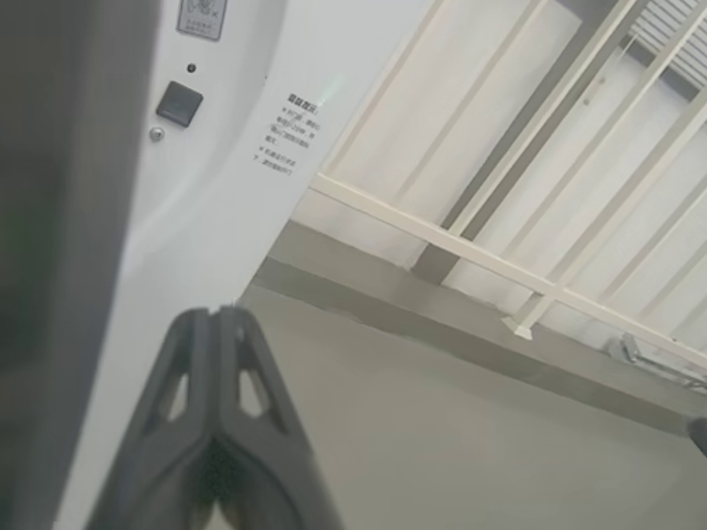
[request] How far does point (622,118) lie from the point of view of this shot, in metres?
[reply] 1.509 metres
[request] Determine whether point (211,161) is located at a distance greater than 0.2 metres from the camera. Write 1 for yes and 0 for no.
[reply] 1
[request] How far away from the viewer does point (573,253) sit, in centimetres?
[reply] 171.5 centimetres
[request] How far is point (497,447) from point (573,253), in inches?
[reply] 22.1 inches
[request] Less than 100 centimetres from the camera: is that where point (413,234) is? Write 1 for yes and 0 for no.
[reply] 0
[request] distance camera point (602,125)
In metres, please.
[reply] 1.550 metres
